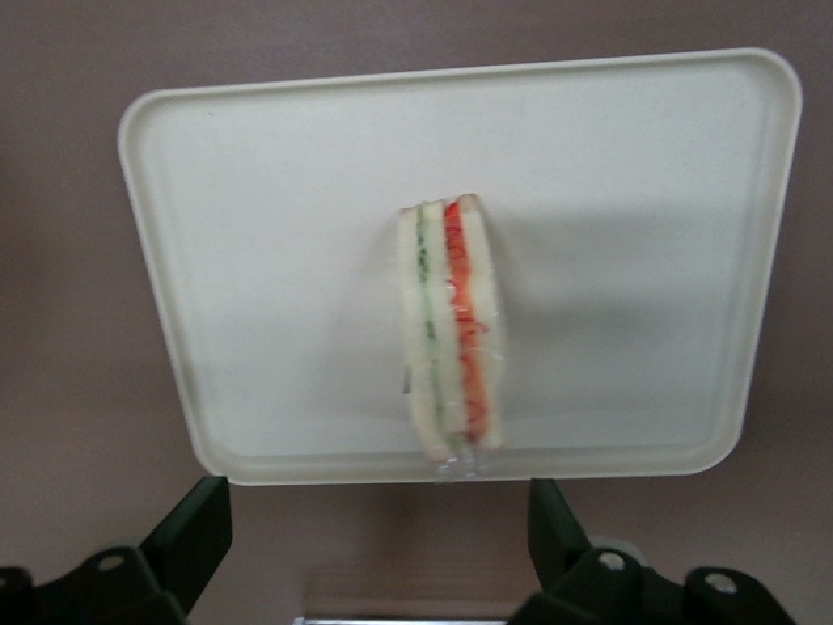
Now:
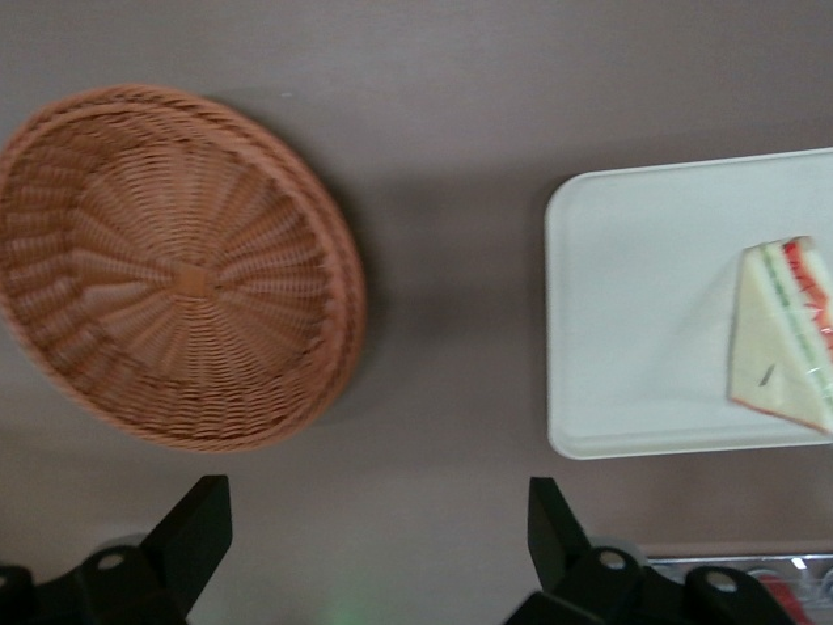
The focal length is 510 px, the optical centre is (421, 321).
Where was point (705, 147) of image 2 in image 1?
[319, 63]
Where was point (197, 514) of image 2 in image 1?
on the gripper
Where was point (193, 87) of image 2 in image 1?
out of view
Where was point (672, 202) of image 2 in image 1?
[292, 140]
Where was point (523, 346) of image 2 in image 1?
[148, 332]
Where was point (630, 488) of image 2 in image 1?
[328, 525]
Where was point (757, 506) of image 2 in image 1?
[491, 555]
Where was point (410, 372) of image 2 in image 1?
[14, 362]
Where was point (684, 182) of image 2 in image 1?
[302, 113]
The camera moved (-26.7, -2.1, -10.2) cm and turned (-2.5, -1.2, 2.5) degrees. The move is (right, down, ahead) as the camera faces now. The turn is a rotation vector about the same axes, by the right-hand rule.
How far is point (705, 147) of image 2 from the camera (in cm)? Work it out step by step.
Same point in image 1: (319, 63)
Lens distortion: small
With the camera's turn undone = (319, 63) rotated by (2.5, 1.2, -2.5) degrees = (316, 40)
Parallax in x = 316 - 705 = -389 px
Pixels from centre = 316 - 421 = -105 px
Depth = (focal length * move right - pixels from centre * move ahead) / parallax = (510 * (-26.7) - (-105) * (-10.2)) / (-389) = (-13617 - 1071) / (-389) = -14688 / (-389) = 37.8 cm
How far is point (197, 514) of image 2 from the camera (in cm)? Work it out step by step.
Same point in image 1: it moves with the camera, so can't triangulate
Depth ~ 12.6 cm
